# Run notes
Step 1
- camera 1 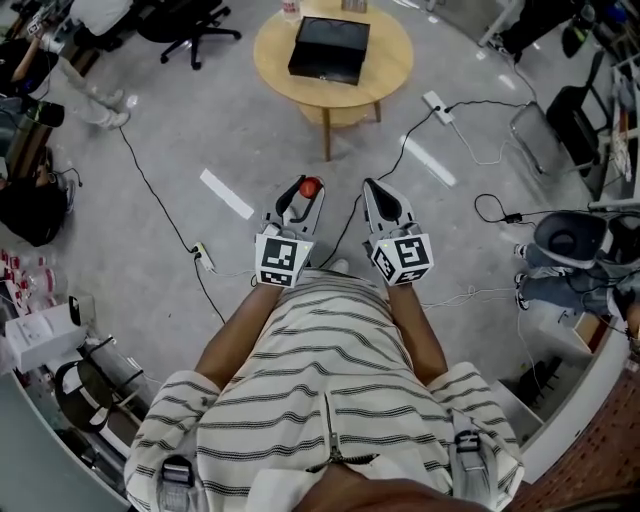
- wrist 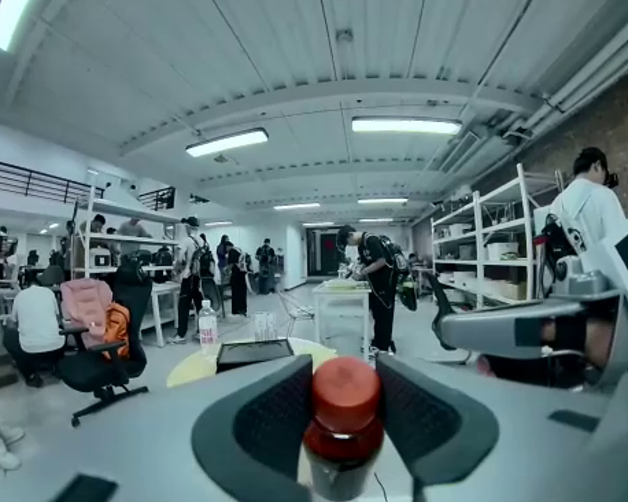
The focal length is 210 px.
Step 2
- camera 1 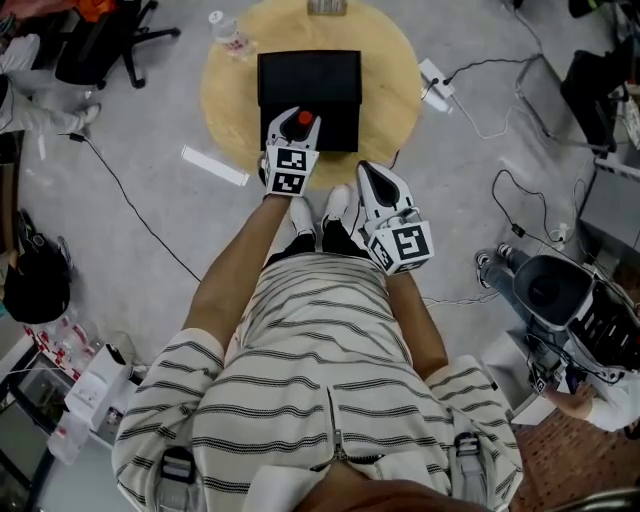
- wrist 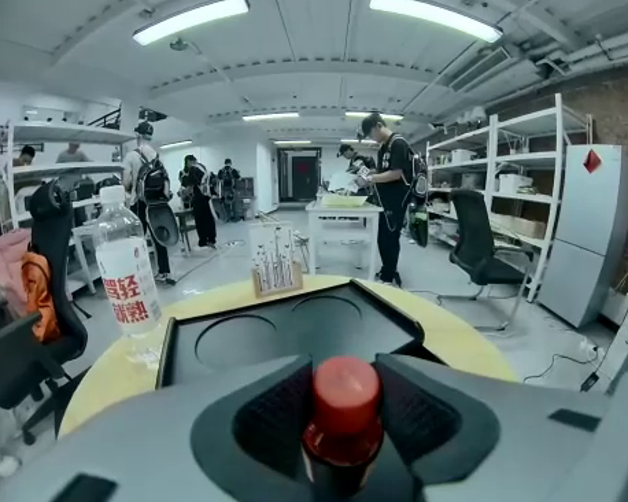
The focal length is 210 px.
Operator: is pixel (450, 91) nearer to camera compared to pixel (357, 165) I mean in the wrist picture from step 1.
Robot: yes
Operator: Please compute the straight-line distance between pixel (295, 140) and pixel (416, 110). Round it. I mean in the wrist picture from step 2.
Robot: About 3.0 meters, straight-line.
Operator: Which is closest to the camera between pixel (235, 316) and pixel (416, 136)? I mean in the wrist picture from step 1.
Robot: Pretty sure it's pixel (416, 136).
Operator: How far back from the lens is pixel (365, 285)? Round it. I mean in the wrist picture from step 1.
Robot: I'd estimate 2.1 meters.
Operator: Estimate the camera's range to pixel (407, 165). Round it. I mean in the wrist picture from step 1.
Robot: Somewhere near 3.5 meters.
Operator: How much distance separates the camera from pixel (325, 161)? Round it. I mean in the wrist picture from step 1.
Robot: Its depth is about 3.7 meters.
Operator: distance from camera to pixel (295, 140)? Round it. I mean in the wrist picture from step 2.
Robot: I'd estimate 4.8 meters.
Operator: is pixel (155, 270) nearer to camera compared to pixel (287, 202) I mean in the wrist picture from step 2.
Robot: yes
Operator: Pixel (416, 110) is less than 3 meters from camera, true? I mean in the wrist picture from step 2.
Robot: no
